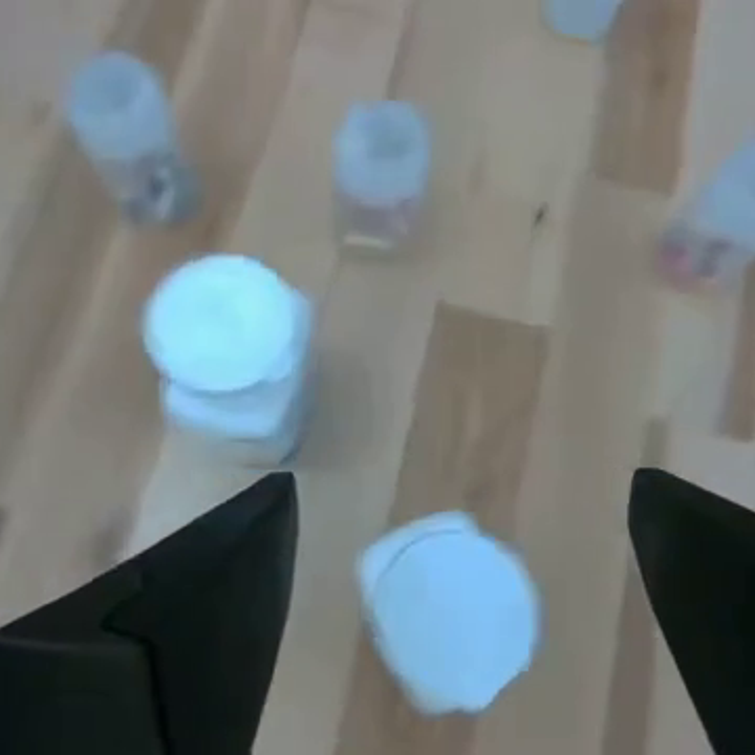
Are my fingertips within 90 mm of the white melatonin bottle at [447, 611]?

Yes

